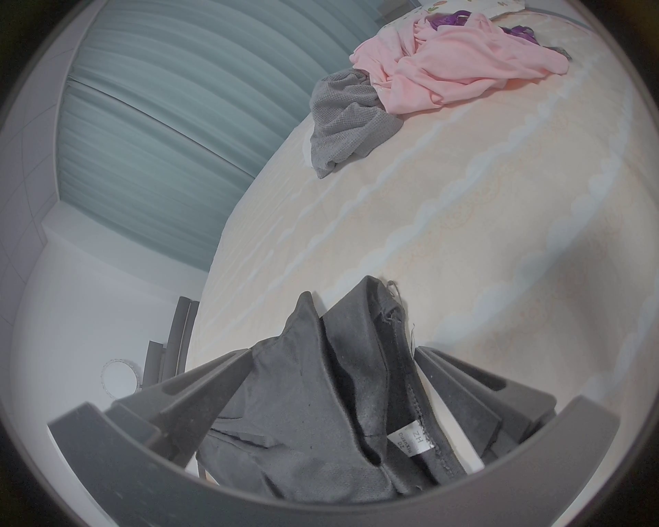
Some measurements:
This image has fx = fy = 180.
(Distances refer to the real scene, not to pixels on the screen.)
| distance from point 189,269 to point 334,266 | 111 inches |
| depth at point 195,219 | 63 inches |
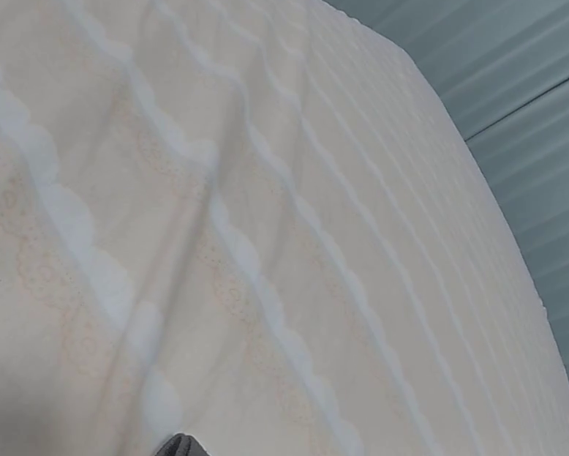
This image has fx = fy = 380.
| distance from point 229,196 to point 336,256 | 3 inches |
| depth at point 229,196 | 8 inches |
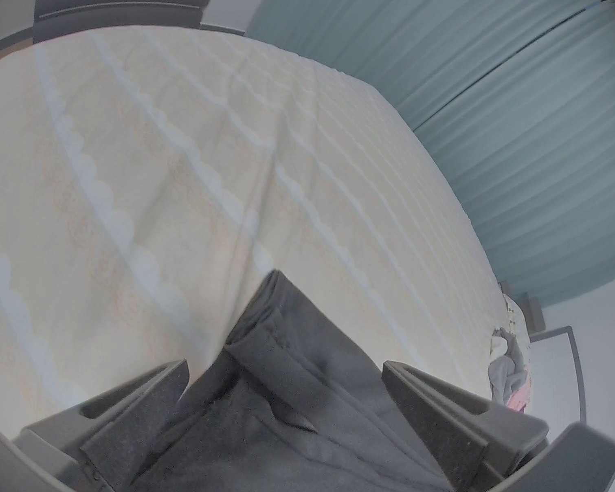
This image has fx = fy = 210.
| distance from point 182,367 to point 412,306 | 11 inches |
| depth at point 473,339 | 15 inches |
